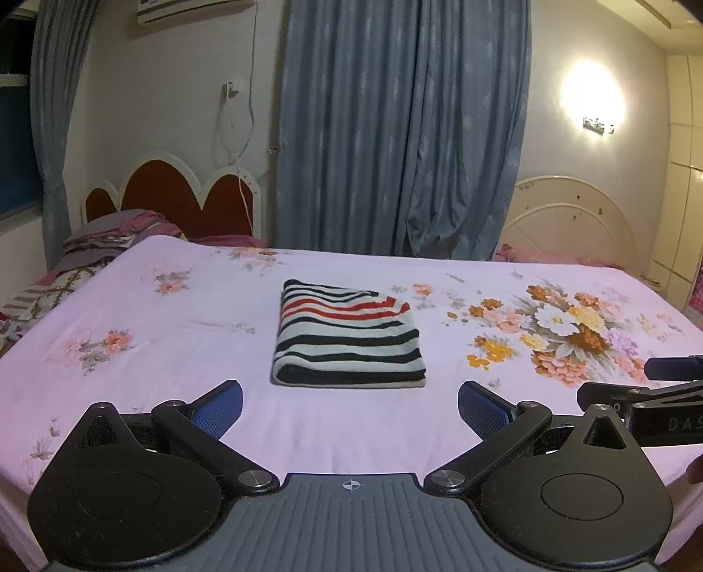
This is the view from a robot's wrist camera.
Is the small striped garment further back in the scene than the surface at column 512, row 111? Return a boolean. It may not be in the frame, in which case answer "can't see it".
Answer:
false
What's the depth of the cream headboard @ column 571, row 224 in this frame? A rough figure will do. It may not be in the frame, in which case answer "can't see it".
Answer:
2.0 m
Find the distance between the red headboard and the camera. A rough figure will do. It may not be in the frame, in which case answer "can't see it".
Answer:
1.8 m
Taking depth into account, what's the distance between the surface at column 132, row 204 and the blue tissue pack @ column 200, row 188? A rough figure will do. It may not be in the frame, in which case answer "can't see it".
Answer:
can't see it
Is there a pink floral bedsheet in view? Return a boolean.
Answer:
true
